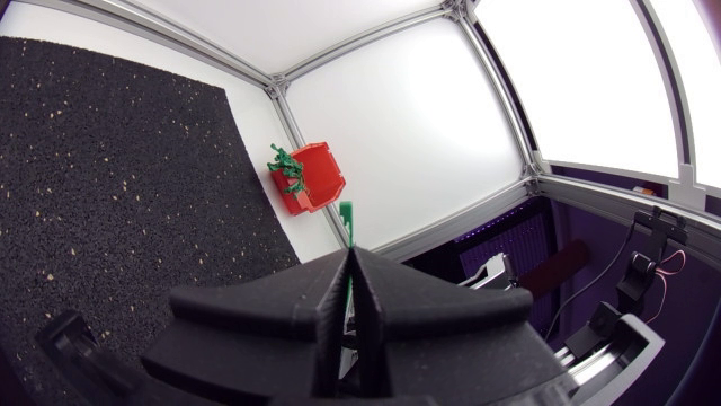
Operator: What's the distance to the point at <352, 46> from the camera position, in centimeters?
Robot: 79.9 cm
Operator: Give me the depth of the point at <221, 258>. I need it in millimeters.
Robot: 308 mm
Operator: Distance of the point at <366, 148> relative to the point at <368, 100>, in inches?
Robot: 6.5 in
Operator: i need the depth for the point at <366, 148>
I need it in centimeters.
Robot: 87.1 cm
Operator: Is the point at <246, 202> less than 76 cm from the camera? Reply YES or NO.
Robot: YES
